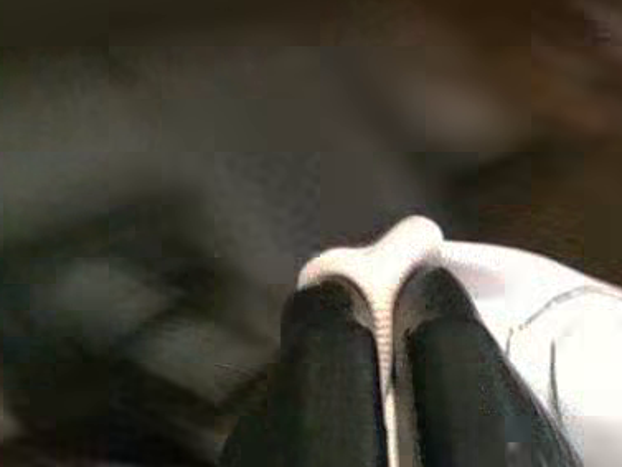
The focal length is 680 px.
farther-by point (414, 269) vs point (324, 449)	3.5 centimetres.
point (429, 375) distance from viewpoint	7.0 centimetres.
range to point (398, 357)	8.0 centimetres.
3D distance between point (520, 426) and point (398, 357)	2.0 centimetres.
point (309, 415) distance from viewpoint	6.3 centimetres.
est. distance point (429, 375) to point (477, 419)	0.8 centimetres.
